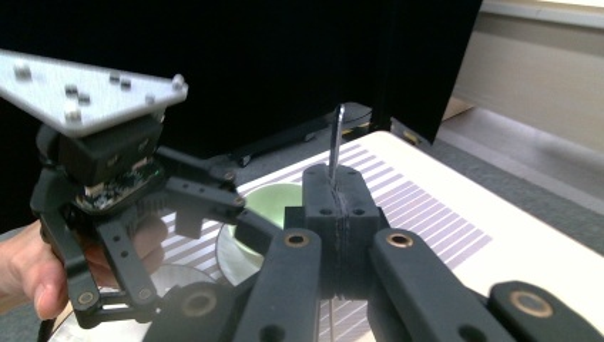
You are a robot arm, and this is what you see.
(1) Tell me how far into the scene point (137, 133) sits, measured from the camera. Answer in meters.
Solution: I'd say 0.167 m.
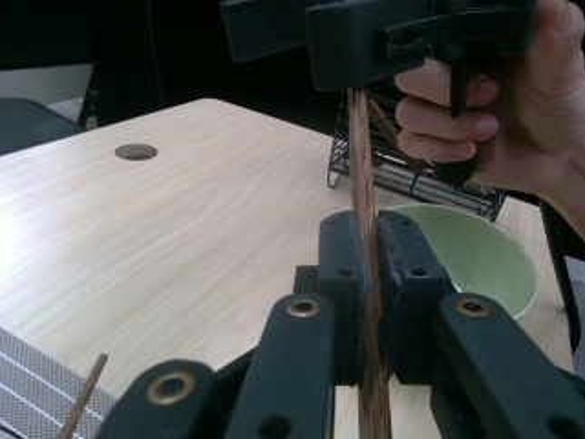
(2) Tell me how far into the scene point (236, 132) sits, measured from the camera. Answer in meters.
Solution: I'd say 0.614 m.
